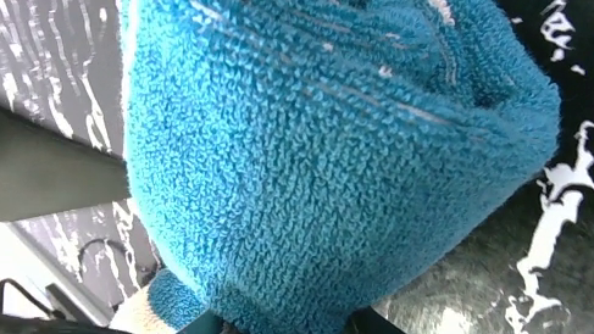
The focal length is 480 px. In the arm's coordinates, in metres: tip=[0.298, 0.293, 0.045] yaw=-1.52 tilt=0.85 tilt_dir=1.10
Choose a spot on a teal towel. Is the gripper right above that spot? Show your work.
Teal towel: at (334, 104)
Where the gripper would land: (363, 241)
Error right in the picture ≈ 0.038 m, ignoring height (the point only appears left of the landing spot because of the viewpoint)
Error up in the picture ≈ 0.067 m
Picture right, in the arm's axes = (cos(yaw), sin(yaw)) = (cos(-1.52), sin(-1.52)) = (0.051, -0.999)
Picture up, in the arm's axes = (-sin(yaw), cos(yaw)) = (0.999, 0.051)
Move = error right * picture right + error up * picture up = 0.038 * (0.051, -0.999) + 0.067 * (0.999, 0.051) = (0.069, -0.035) m
Target = tip + move = (0.298, 0.293) + (0.069, -0.035) = (0.367, 0.258) m
Distance to move = sqrt(0.069^2 + (-0.035)^2) = 0.077 m
Lined up (within 0.02 m)? 0.077 >= 0.02, so no
